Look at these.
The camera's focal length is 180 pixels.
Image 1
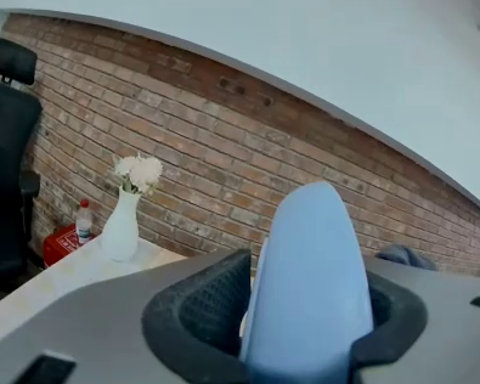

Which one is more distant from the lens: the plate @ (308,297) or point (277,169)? Point (277,169) is further.
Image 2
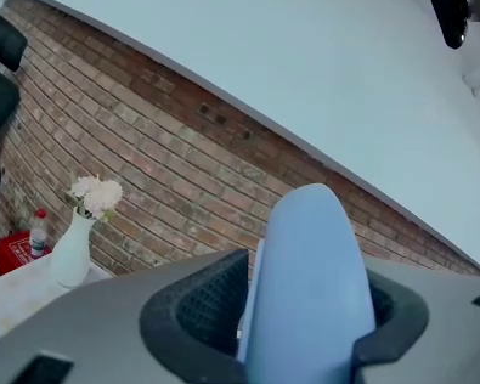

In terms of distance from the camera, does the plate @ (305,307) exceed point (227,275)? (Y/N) N
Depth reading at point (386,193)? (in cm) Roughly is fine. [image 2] 61 cm, roughly.
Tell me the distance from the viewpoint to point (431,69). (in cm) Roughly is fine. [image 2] Looks like 54 cm.
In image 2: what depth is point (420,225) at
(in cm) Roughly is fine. I'd estimate 70 cm.
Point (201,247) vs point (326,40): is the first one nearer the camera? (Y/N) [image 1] N
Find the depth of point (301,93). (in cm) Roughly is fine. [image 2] That's 56 cm.
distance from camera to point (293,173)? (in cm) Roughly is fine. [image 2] I'd estimate 73 cm.
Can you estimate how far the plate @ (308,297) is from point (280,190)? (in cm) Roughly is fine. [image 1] About 69 cm.
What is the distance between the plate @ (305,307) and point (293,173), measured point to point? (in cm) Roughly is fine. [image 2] About 69 cm.
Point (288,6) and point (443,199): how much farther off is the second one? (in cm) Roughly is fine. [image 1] Just about 26 cm.
